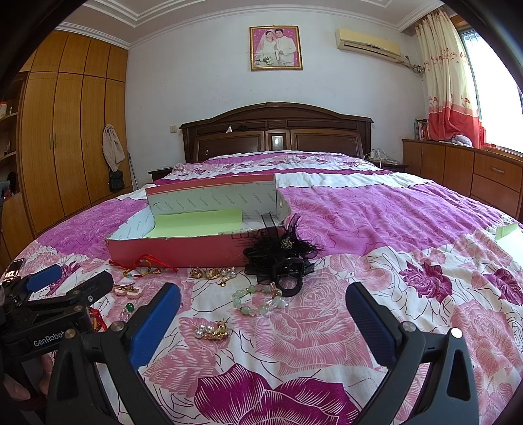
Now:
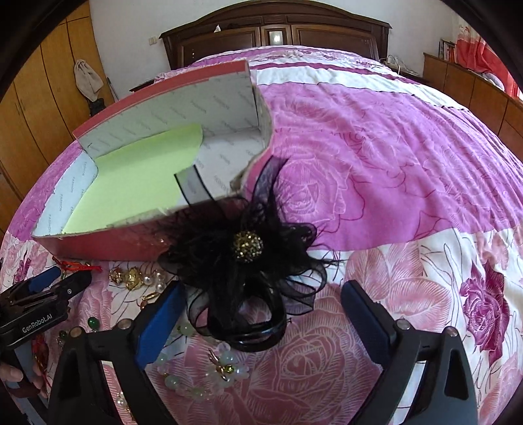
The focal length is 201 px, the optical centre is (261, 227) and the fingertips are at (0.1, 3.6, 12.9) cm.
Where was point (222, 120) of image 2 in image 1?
[255, 209]
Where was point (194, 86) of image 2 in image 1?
[243, 185]
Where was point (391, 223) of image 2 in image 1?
[350, 248]
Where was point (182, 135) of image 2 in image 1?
[229, 214]
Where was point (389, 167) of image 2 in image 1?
[350, 229]
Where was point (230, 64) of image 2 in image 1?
[265, 175]
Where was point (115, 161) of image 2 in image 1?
[174, 222]
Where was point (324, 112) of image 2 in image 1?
[314, 206]
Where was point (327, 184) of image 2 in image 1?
[316, 237]
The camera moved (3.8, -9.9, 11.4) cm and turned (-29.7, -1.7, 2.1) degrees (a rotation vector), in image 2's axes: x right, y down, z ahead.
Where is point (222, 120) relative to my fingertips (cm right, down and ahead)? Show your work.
In image 1: (255, 209)
Lens distortion: too large to triangulate
Estimated depth ≈ 19.6 cm
Right of the camera ≈ -4.4 cm
Down from the camera ≈ -11.8 cm
From the fingertips = (right, down, depth) − fingertips = (-4.4, -11.8, 19.6) − (0.1, 3.6, 12.9) = (-4.5, -15.4, 6.7) cm
Would the fingertips close on that exact spot? no
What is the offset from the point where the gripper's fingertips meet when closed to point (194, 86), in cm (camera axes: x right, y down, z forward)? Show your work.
In image 1: (243, 185)
Lens distortion: too large to triangulate
Estimated depth ≈ 15.7 cm
Right of the camera ≈ -6.7 cm
Down from the camera ≈ -14.2 cm
From the fingertips = (right, down, depth) − fingertips = (-6.7, -14.2, 15.7) − (0.1, 3.6, 12.9) = (-6.8, -17.8, 2.8) cm
Would the fingertips close on that exact spot? no
